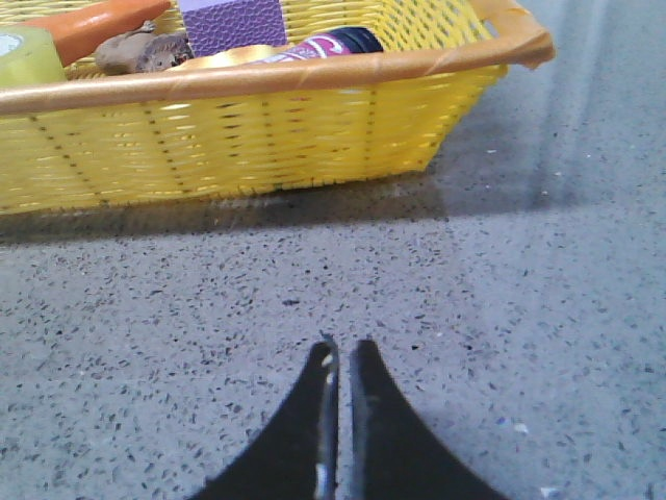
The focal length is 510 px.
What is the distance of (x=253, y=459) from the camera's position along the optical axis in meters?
0.07

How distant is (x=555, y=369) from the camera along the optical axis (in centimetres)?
15.9

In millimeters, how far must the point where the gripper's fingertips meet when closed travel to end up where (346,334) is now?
59

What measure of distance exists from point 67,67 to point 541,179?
34.4cm

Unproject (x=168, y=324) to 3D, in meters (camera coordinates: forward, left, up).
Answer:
(0.187, 0.062, -0.031)

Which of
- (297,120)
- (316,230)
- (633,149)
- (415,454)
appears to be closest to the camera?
(415,454)

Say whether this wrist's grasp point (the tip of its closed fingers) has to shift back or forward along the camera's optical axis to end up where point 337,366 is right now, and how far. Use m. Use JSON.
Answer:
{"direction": "back", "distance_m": 0.018}

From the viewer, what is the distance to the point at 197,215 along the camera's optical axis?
0.24 m

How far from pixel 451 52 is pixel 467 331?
92 millimetres

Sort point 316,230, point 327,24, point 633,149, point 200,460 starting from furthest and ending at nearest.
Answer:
1. point 327,24
2. point 633,149
3. point 316,230
4. point 200,460

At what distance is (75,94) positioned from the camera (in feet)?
0.56

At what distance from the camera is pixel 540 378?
0.515 feet

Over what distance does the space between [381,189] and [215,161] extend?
81mm

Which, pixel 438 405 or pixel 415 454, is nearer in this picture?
pixel 415 454

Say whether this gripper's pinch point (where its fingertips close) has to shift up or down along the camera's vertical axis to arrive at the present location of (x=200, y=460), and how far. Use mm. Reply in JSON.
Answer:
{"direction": "down", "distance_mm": 30}

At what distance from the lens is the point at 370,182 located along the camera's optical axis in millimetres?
253

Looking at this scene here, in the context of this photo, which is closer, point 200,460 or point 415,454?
point 415,454

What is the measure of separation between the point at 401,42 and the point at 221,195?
0.18m

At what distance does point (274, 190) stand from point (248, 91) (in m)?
0.07

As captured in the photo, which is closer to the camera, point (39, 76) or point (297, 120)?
point (297, 120)

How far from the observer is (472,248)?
0.681 ft

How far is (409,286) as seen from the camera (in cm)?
19.3

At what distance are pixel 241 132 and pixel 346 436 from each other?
0.420ft

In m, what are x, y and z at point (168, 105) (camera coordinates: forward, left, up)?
(0.178, 0.059, 0.046)

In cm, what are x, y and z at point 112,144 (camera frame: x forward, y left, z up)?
(19.6, 8.6, 3.6)

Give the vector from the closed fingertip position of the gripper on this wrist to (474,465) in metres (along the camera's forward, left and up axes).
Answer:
(0.021, -0.036, -0.029)

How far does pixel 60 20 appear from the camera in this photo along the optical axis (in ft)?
1.21
